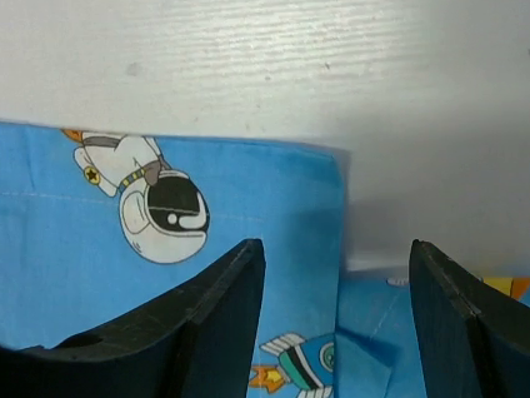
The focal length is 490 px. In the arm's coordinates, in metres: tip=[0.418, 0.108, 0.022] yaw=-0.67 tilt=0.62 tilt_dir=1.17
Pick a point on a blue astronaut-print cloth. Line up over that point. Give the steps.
Blue astronaut-print cloth: pixel (68, 227)
Going straight down, the gripper lands at: (341, 236)
Gap right in the image ≈ -0.104 m
Gap up in the image ≈ -0.004 m
Image right, in the arm's axes = (cos(yaw), sin(yaw)) = (cos(-0.67), sin(-0.67)) = (0.784, -0.621)
Image up, in the arm's axes = (-sin(yaw), cos(yaw)) = (0.621, 0.784)
Move = gap right × image right + gap up × image up = -0.104 × (0.784, -0.621) + (-0.004) × (0.621, 0.784) = (-0.084, 0.061) m
Target = tip + move = (0.418, 0.108) + (-0.084, 0.061) = (0.334, 0.169) m
Distance to move = √((-0.084)² + 0.061²) = 0.104 m
Lined up to begin with (within 0.02 m)? 0.104 ≥ 0.02, so no
